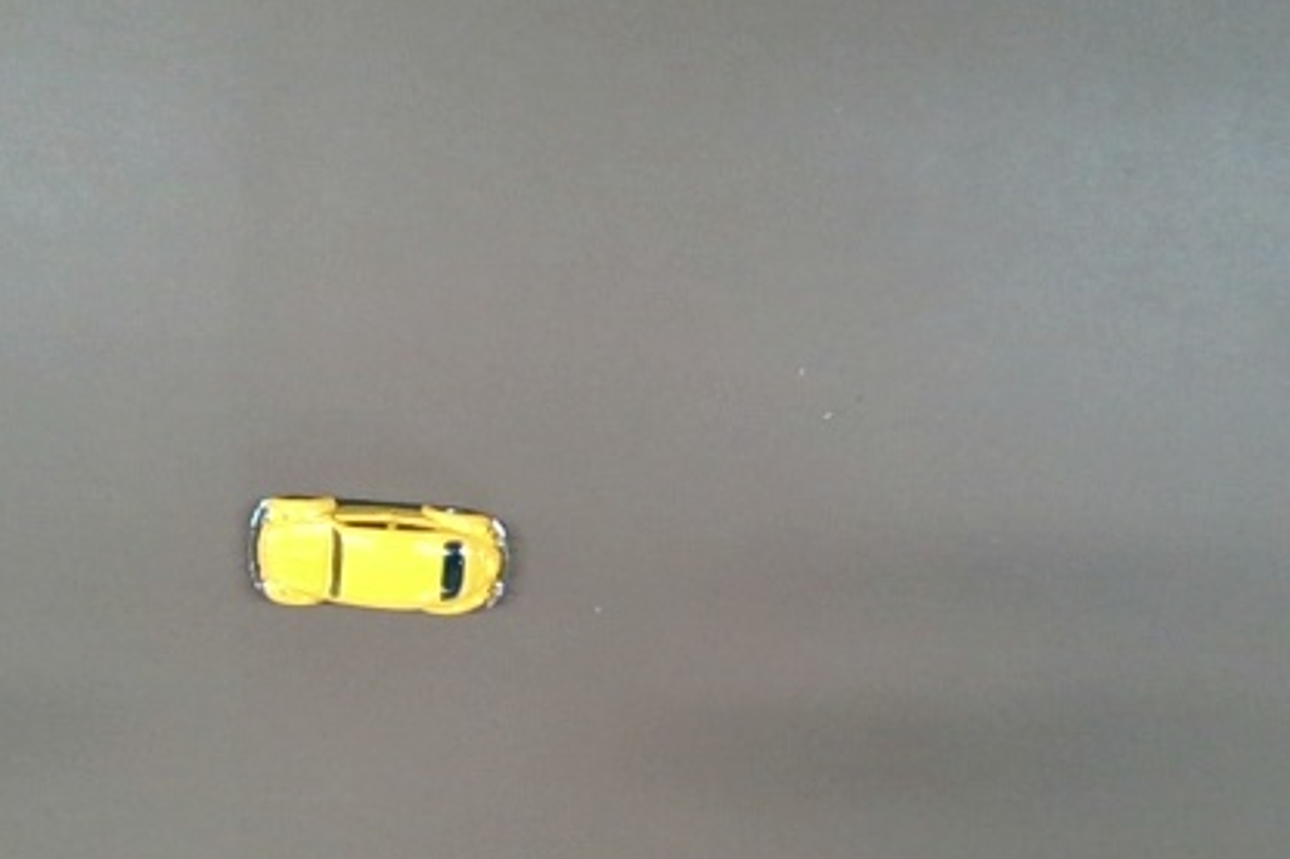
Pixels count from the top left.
The true width of the yellow beetle car is 1.8 inches.
Physically, the yellow beetle car is about 4.4 inches in length.
